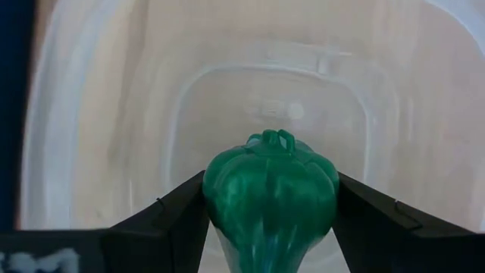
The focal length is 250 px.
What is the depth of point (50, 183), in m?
0.138
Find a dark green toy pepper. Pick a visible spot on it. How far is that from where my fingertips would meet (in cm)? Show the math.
Where the fingertips would meet: at (267, 179), depth ≈ 10.9 cm
Dark green toy pepper: at (270, 186), depth ≈ 7.3 cm
Ahead = object depth − fingertip depth = 7.3 − 10.9 = -3.6 cm
Right of the fingertips ≈ -0.3 cm
Down from the fingertips ≈ -0.4 cm
Distance = √(ahead² + right² + down²) = √((-3.6)² + (-0.3)² + (-0.4)²) = 3.6 cm
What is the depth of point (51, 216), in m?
0.140
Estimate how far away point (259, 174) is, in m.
0.075
